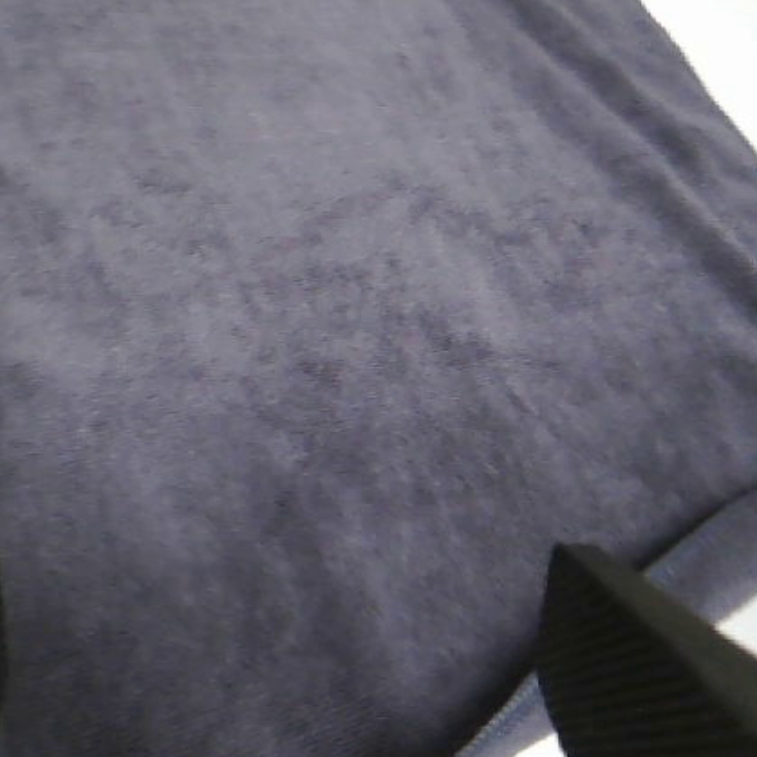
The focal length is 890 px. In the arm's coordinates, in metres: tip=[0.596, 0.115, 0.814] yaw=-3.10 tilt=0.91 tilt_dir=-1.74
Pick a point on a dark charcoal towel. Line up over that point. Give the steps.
Dark charcoal towel: pixel (304, 304)
Spot straight below the gripper: (157, 715)
Error right in the picture ≈ 0.037 m
Error up in the picture ≈ 0.116 m
Picture right, in the arm's axes = (cos(yaw), sin(yaw)) = (cos(-3.10), sin(-3.10)) = (-0.999, -0.042)
Picture up, in the arm's axes = (-sin(yaw), cos(yaw)) = (0.042, -0.999)
Move = error right × picture right + error up × picture up = 0.037 × (-0.999, -0.042) + 0.116 × (0.042, -0.999) = (-0.032, -0.117) m
Goal = tip + move = (0.596, 0.115) + (-0.032, -0.117) = (0.564, -0.002) m
Length of the move = √((-0.032)² + (-0.117)²) = 0.121 m
Lined up already (within 0.02 m)? 0.121 ≥ 0.02, so no
